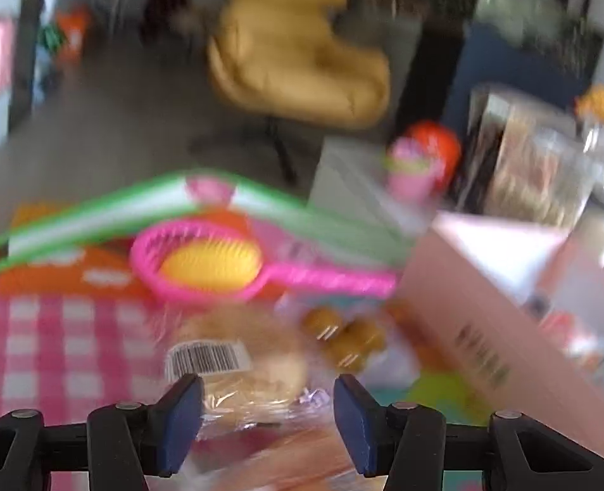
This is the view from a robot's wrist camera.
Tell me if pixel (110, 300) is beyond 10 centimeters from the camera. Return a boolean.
true
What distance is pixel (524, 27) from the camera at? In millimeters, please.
2100 millimeters
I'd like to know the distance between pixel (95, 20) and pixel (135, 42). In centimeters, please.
52.1 centimeters
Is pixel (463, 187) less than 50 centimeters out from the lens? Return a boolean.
false
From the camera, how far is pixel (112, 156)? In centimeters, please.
177.0 centimeters
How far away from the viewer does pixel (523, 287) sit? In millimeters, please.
421 millimeters
